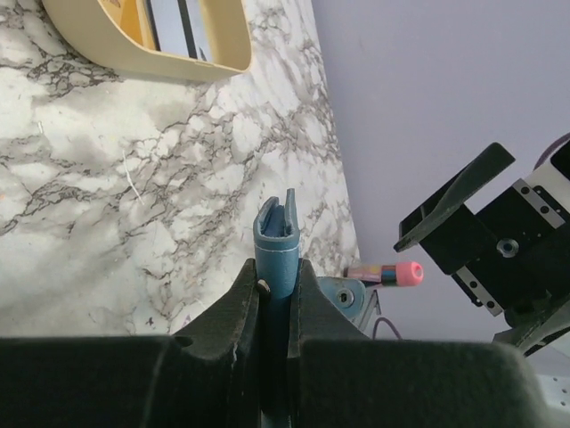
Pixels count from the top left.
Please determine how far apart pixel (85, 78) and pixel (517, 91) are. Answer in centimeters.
Straight line: 69.5 cm.
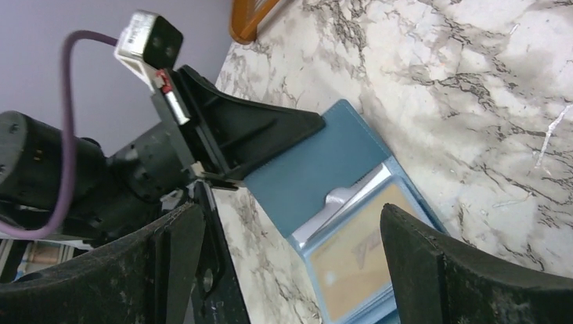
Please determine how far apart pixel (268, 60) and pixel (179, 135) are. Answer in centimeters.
Straight line: 24.8 cm.
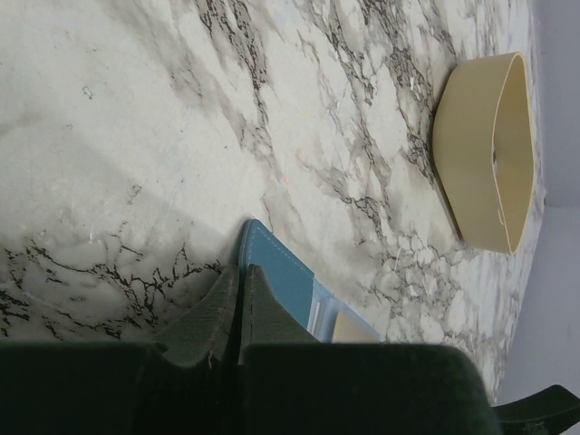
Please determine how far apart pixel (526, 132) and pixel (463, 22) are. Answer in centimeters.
Straight line: 11.7 cm.
